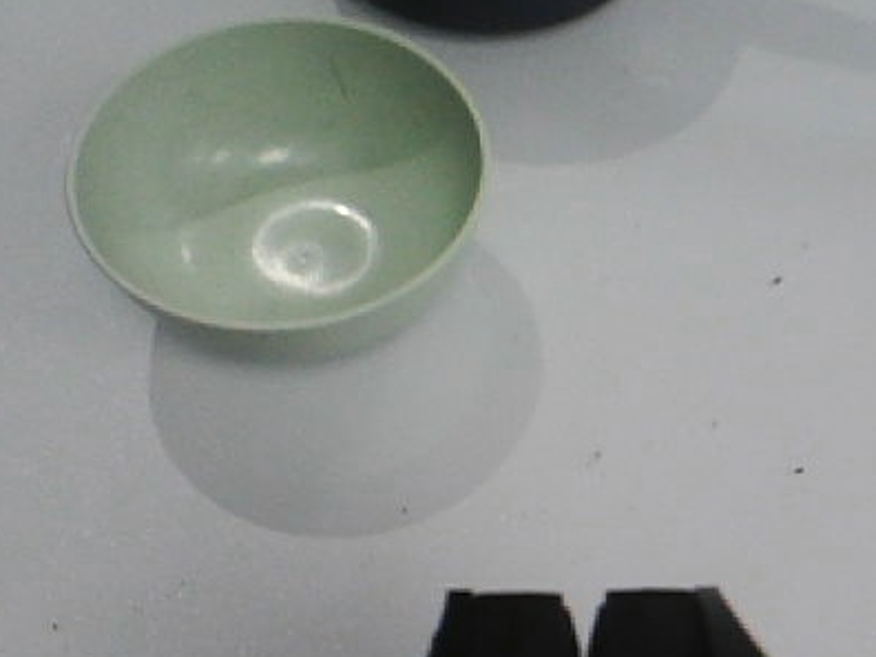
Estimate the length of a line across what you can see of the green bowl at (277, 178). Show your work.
Physical size ≈ 13.2 cm
Edge pixels: (77, 148), (476, 201)
Size in pixels = √((476 - 77)² + (201 - 148)²) = 403 px
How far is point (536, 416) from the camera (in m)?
0.382
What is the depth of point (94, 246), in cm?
34.0
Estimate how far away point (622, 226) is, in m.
0.427
